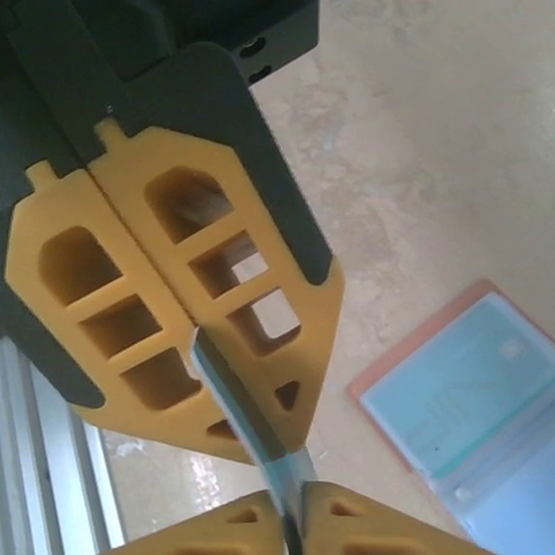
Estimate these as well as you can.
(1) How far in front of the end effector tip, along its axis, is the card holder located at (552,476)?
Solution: 0.125 meters.
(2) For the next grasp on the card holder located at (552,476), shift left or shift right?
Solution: Right.
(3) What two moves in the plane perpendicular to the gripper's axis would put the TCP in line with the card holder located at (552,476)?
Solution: Right by 0.122 meters and down by 0.108 meters.
